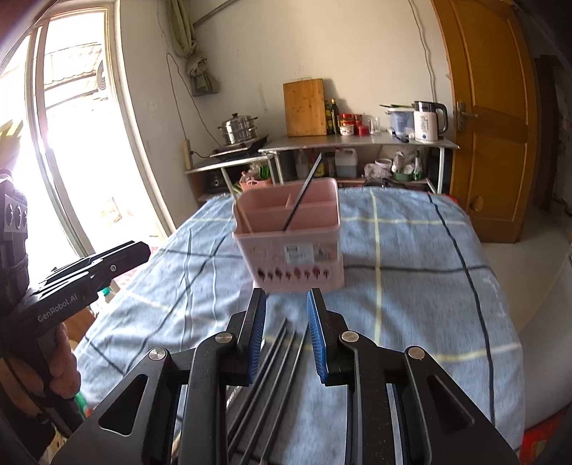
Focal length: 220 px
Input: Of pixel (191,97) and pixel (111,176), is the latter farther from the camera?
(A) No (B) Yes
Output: (B) Yes
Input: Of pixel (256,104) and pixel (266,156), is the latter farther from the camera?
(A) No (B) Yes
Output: (A) No
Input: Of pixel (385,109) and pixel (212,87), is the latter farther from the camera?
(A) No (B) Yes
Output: (B) Yes
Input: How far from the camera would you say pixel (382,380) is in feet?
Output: 0.2 feet
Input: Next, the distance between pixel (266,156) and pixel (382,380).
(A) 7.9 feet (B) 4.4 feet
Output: (B) 4.4 feet
